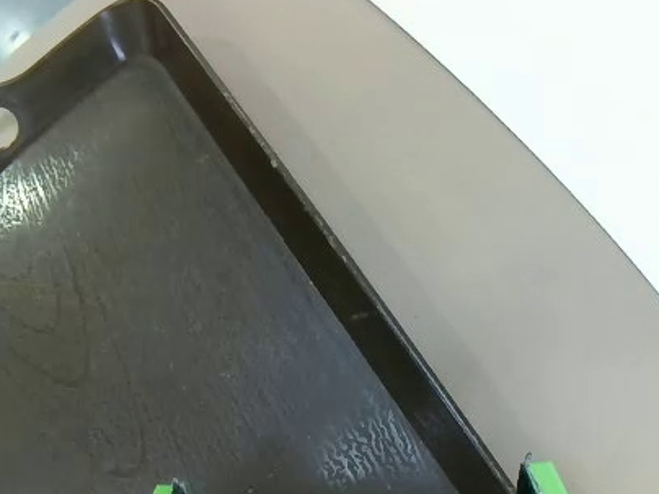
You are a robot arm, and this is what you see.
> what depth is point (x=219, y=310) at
~25.1 centimeters
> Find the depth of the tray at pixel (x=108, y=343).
~25.5 centimeters
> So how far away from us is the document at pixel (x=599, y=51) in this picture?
~25.7 centimeters
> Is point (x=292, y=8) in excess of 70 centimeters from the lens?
no
